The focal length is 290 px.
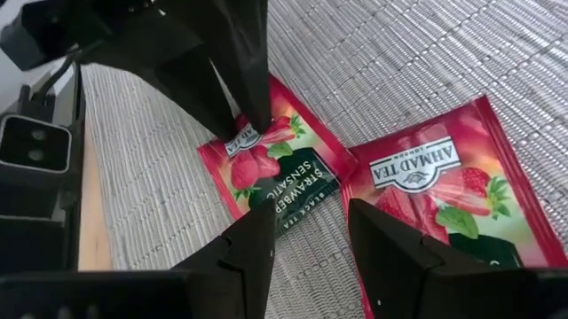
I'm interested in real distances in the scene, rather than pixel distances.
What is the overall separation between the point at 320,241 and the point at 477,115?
0.268ft

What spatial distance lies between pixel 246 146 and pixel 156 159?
0.08 metres

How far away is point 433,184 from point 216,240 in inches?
3.36

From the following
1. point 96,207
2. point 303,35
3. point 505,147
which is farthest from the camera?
point 96,207

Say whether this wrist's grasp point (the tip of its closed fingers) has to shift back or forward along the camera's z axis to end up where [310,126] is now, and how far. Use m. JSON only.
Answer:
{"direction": "forward", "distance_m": 0.034}

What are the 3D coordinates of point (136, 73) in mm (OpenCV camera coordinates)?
(-71, -42, 136)

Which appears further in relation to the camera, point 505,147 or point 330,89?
point 330,89

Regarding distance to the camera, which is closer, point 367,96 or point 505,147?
point 505,147

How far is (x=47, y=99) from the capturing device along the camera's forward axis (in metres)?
0.25

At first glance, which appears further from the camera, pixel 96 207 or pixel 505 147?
pixel 96 207

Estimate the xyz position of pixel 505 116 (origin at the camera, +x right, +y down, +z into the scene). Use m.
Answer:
(0.083, -0.016, 0.107)

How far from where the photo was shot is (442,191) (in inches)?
4.30

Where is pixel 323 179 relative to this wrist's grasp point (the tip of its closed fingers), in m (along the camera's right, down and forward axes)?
(0.007, -0.010, 0.023)

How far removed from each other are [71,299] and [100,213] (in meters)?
0.21

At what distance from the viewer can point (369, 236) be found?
0.08m

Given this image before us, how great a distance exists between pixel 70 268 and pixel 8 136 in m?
0.11

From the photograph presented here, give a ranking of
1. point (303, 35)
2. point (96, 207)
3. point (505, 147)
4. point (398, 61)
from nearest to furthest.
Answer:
point (505, 147) → point (398, 61) → point (303, 35) → point (96, 207)

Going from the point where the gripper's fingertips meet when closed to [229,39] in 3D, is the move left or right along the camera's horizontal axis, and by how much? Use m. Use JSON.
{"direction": "left", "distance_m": 0.034}

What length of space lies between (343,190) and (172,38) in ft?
0.33

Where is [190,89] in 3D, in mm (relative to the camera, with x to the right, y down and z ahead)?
(-50, -38, 151)

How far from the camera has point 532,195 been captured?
97mm

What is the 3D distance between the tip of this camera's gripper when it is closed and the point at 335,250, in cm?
2.7

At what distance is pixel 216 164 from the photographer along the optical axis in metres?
0.17

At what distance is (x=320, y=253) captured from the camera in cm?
12.6

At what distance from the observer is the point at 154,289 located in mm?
34

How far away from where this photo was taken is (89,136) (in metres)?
0.25

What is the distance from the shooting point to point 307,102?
0.15m
